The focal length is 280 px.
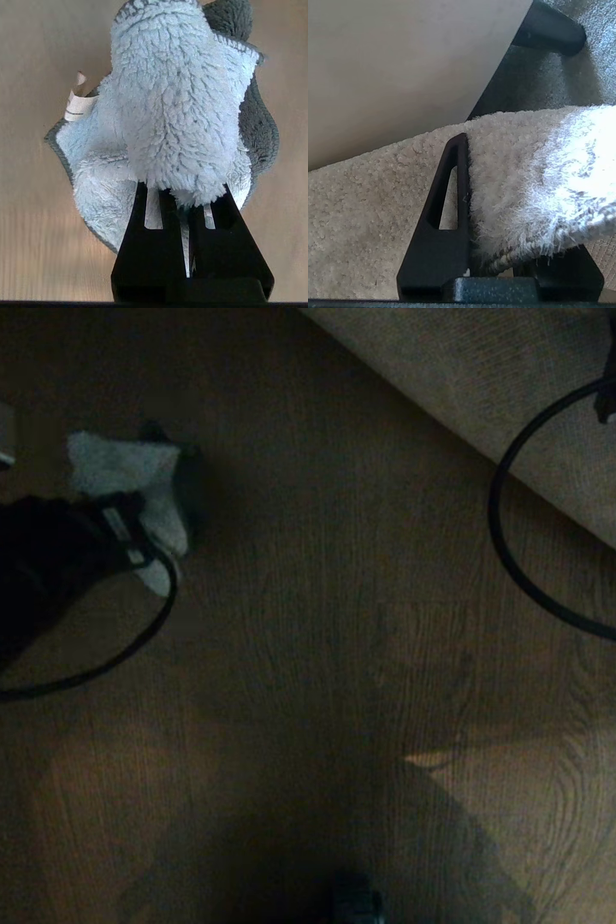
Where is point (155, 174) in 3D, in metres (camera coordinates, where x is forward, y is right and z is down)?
(0.098, 0.000, 0.008)

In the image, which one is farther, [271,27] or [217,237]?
[271,27]

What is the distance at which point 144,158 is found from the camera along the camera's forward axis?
101 millimetres

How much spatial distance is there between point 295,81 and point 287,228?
16.7 centimetres

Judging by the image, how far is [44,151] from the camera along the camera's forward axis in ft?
0.786

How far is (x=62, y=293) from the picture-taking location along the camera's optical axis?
269mm

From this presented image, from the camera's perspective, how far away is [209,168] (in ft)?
0.317

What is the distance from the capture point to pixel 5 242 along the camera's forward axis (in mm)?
248

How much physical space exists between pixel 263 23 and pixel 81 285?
0.303m

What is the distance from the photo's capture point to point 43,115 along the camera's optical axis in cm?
23.1

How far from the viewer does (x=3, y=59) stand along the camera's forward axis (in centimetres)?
21.7

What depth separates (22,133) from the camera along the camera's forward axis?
0.231 meters

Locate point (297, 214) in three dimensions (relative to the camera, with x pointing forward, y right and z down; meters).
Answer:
(0.319, 0.165, 0.070)

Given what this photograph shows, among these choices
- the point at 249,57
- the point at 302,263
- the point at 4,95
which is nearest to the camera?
the point at 249,57

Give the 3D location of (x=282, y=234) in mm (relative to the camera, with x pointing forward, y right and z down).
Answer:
(322, 150, 94)

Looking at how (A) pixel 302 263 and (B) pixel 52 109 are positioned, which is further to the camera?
(A) pixel 302 263

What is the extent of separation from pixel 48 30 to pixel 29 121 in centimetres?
7.5

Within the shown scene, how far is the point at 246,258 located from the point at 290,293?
13.69 inches

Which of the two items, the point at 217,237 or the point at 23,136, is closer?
the point at 217,237

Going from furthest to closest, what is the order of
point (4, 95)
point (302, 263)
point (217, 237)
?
point (302, 263) → point (4, 95) → point (217, 237)

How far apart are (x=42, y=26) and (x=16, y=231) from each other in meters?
0.175

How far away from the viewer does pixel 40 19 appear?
216mm

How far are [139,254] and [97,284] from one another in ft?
0.755
